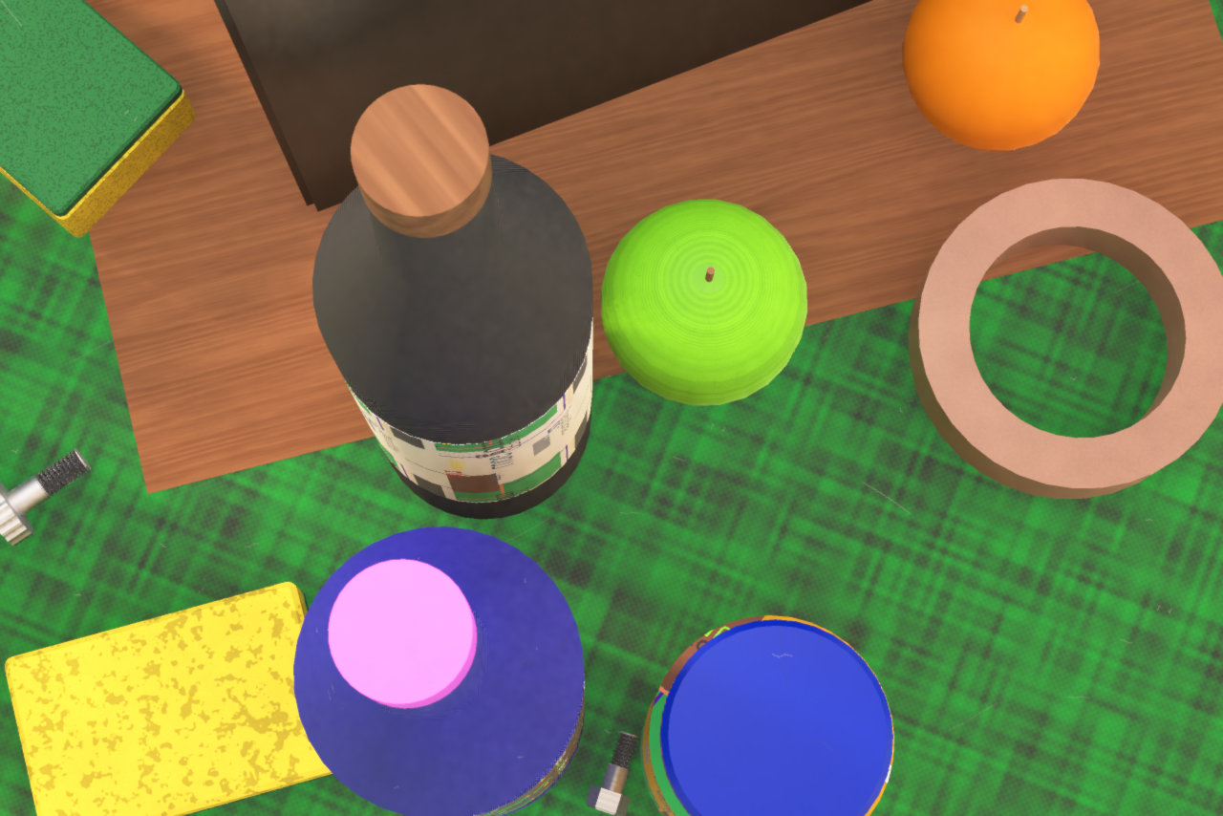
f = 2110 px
Query: I'd like to know the distance between the sponge near column 167, row 711 and the bolt near column 614, row 780. Roughly is fine. Use a full sentence.
Result: The direct distance between the sponge near column 167, row 711 and the bolt near column 614, row 780 works out to 15 centimeters.
Query: Compute the norm of the vector from pixel column 920, row 169 to the bottle near column 459, row 309. Roughly is fine. Use a full sentence.
Result: Pixel column 920, row 169 and the bottle near column 459, row 309 are 30 centimeters apart.
Query: distance camera pixel column 865, row 42
Roughly is fine. Tell me briefly.
Result: The camera depth at pixel column 865, row 42 is 78 centimeters.
Query: Are the camera and the bottle near column 459, row 309 more than 31 centimeters apart? Answer yes or no.
Result: yes
Query: how far between pixel column 173, row 115 and pixel column 252, row 608
Roughly is fine. Use a full sentence.
Result: The direct distance between pixel column 173, row 115 and pixel column 252, row 608 works out to 18 centimeters.
